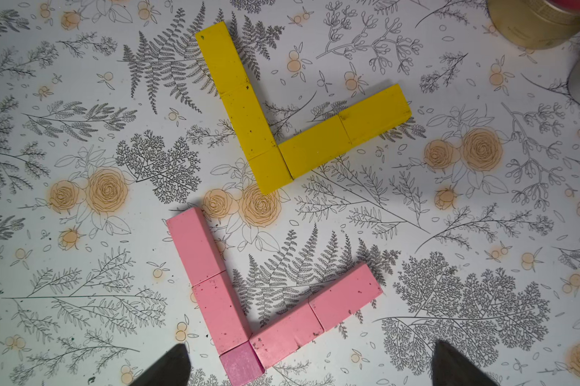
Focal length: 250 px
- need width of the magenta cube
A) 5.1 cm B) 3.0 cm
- B
